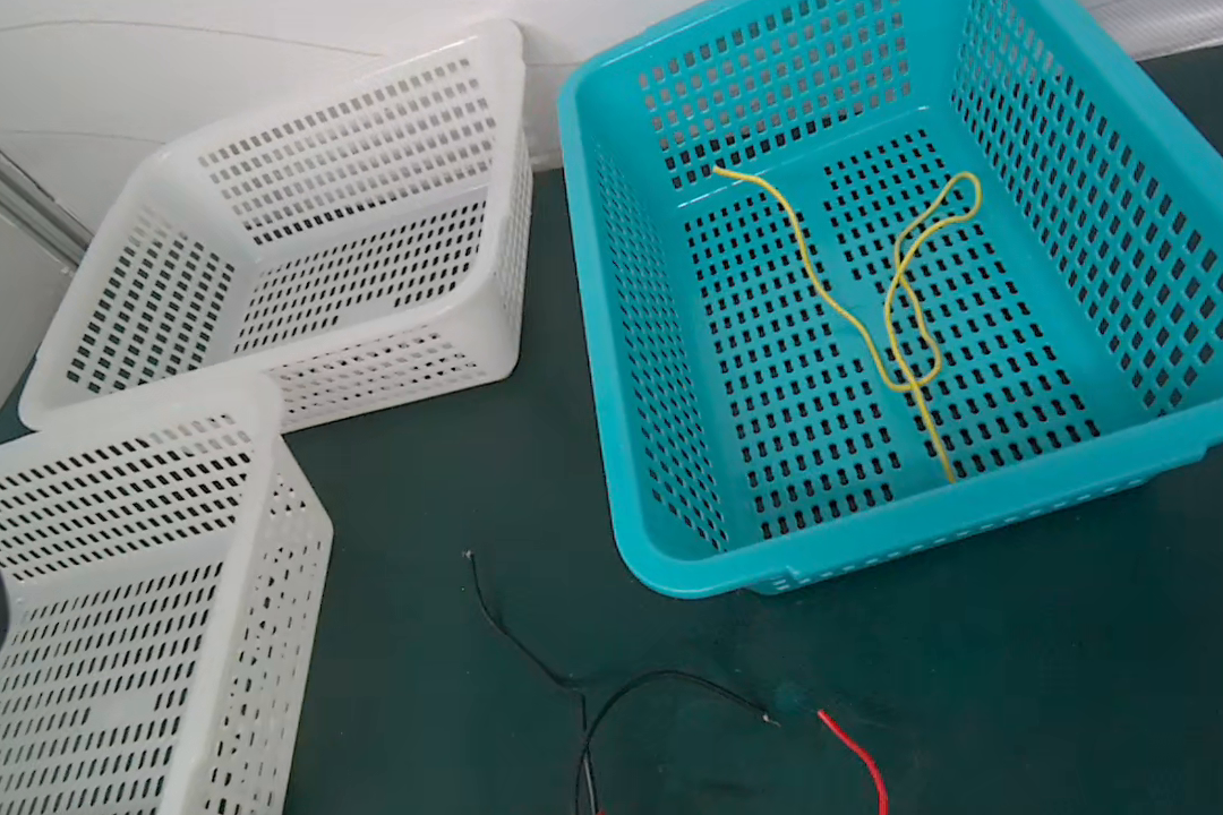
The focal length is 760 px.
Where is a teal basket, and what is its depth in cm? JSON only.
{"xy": [1144, 325], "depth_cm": 33.9}
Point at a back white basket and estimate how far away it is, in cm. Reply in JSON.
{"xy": [314, 246], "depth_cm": 65.7}
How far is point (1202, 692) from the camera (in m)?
0.300
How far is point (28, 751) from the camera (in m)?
0.479
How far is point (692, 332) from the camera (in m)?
0.470
